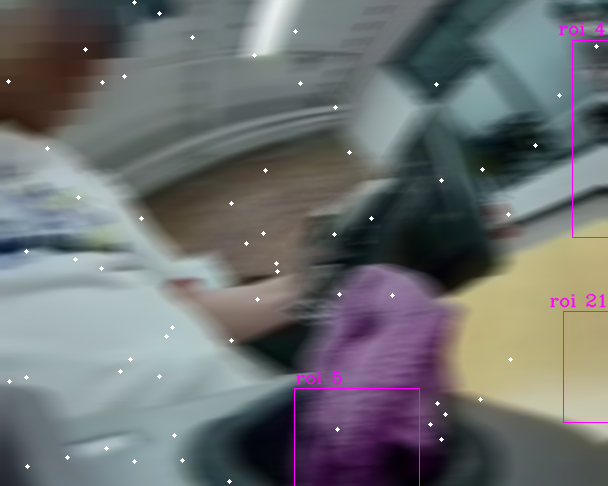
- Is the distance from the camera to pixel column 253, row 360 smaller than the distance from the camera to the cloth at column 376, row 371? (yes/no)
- No.
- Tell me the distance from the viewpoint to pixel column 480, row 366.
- 0.248 meters.
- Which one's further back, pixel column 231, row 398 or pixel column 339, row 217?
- Pixel column 339, row 217, by depth.
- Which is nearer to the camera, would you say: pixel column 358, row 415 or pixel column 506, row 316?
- Pixel column 358, row 415, by the look of it.
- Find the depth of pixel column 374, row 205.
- Depth: 0.198 meters.
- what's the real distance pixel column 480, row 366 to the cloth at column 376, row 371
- I get 0.345 meters.
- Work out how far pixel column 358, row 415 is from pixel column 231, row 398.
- Close to 0.049 meters.
